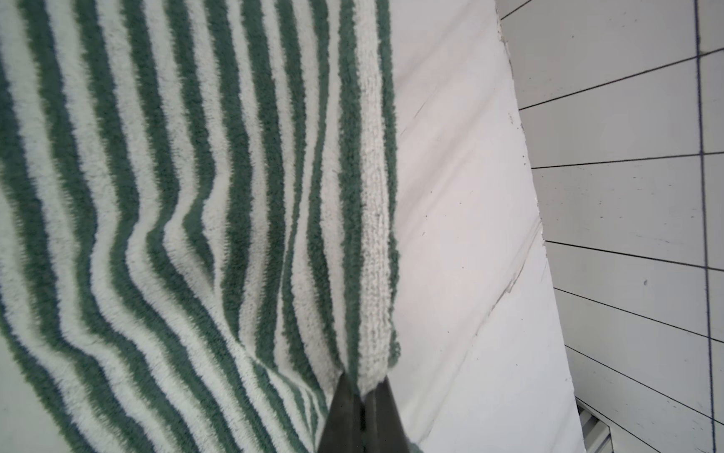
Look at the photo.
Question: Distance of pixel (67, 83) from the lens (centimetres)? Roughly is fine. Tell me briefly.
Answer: Somewhere near 11 cm.

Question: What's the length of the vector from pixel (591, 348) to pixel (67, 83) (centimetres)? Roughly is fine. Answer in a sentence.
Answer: I get 47 cm.

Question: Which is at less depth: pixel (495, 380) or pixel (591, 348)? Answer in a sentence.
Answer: It looks like pixel (495, 380) is nearer.

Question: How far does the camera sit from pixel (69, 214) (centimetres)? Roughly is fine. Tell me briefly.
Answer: 12 cm, roughly.

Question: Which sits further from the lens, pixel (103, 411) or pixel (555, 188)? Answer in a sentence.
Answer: It's pixel (555, 188).

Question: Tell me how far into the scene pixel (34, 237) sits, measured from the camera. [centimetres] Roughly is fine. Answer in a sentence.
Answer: It's roughly 12 cm from the lens.

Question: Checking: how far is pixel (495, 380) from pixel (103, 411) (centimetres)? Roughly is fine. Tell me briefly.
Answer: About 28 cm.

